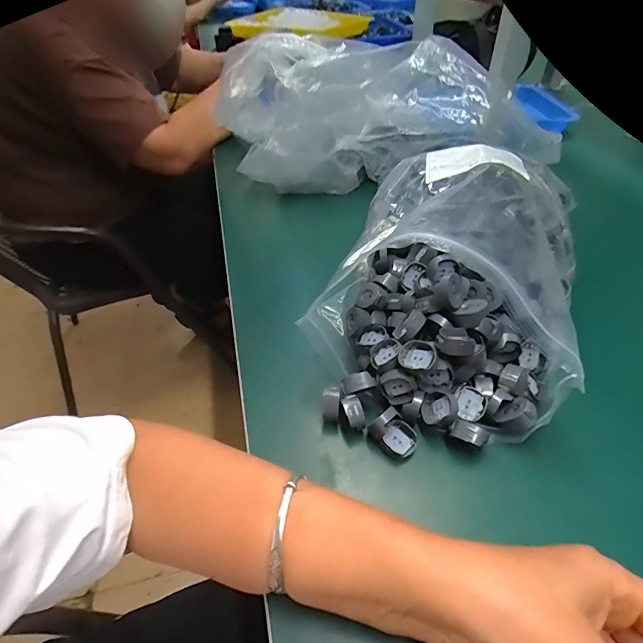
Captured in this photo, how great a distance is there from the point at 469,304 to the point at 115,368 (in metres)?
1.48

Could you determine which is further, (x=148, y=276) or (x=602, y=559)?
(x=148, y=276)

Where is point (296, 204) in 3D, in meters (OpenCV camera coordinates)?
(-0.038, -0.178, 0.619)

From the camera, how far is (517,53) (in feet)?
1.91

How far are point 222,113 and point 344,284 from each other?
16.62 inches

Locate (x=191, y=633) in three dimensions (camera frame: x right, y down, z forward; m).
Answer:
(-0.144, 0.347, 0.453)

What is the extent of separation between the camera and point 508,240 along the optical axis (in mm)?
381

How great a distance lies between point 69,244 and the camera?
89.0 cm

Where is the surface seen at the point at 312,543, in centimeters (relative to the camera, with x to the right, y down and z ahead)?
(-0.5, 11.8, 21.7)

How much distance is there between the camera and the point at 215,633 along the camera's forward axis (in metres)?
0.46

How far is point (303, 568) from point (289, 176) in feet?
1.81

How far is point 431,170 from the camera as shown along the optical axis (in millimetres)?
418

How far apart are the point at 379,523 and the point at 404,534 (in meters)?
0.01

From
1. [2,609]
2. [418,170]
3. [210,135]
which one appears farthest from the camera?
[210,135]

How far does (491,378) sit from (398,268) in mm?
130

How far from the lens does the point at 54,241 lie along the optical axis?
86.1cm

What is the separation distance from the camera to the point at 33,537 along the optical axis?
0.651 feet

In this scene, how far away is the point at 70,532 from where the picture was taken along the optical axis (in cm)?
21.2

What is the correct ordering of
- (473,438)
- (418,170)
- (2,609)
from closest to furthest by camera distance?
(2,609) → (473,438) → (418,170)

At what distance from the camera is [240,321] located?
0.44m

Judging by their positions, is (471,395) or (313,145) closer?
(471,395)

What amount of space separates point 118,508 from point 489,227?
366 mm

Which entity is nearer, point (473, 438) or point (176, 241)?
point (473, 438)
